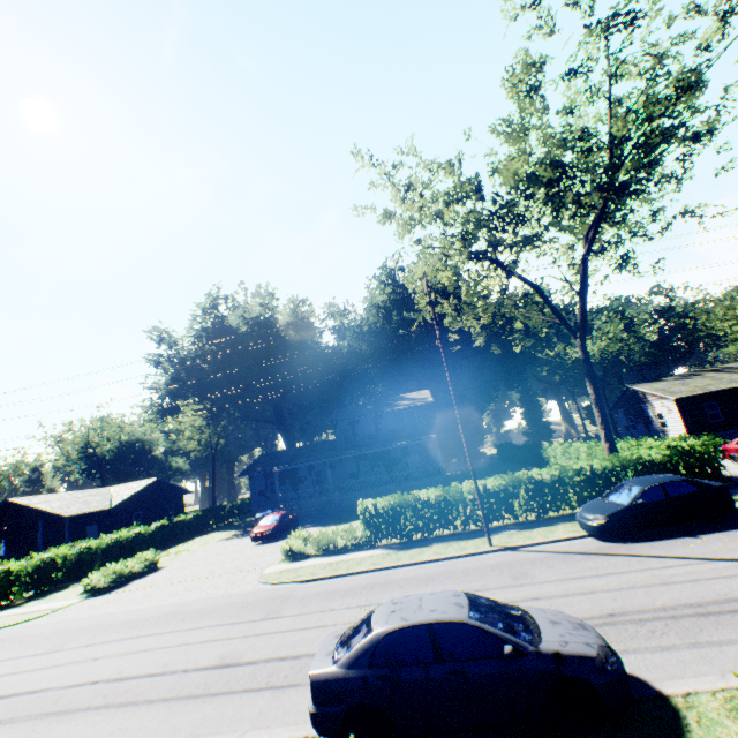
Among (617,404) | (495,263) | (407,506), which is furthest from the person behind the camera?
(617,404)

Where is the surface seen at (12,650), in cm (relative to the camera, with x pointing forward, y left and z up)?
(1341, 1297, -1025)

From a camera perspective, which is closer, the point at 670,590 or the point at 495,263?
the point at 670,590

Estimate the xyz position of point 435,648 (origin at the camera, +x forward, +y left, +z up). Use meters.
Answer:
(5.74, -1.03, -4.35)

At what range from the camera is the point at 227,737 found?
6.59 meters

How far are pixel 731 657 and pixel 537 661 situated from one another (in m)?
3.68

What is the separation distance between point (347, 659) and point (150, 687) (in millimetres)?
6453

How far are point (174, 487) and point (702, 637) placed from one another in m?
47.8

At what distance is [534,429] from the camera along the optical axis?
236ft

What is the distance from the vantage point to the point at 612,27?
43.8ft

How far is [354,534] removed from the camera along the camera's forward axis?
18719 millimetres

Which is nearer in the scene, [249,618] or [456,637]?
[456,637]

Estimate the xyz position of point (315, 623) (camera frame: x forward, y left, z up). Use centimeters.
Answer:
(1073, 156, -739)

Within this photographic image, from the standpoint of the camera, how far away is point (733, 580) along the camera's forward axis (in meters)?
8.58

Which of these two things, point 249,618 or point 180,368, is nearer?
point 249,618

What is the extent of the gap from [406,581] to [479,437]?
41.1 m

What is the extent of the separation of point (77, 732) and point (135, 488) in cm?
3593

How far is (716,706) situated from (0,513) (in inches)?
1782

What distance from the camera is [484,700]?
5.35 m

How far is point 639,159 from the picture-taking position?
63.9 feet

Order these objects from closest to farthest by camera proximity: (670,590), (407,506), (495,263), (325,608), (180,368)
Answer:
1. (670,590)
2. (325,608)
3. (407,506)
4. (495,263)
5. (180,368)

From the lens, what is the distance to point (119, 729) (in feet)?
24.5

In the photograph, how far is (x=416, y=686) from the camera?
18.1 feet
